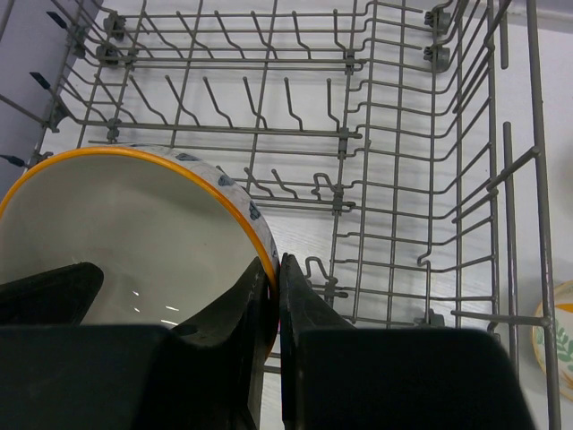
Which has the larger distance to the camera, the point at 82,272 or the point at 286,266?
The point at 82,272
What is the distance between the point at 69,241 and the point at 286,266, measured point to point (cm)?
Roughly 10.2 cm
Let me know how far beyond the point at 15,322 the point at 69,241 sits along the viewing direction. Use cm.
Roughly 2.9 cm
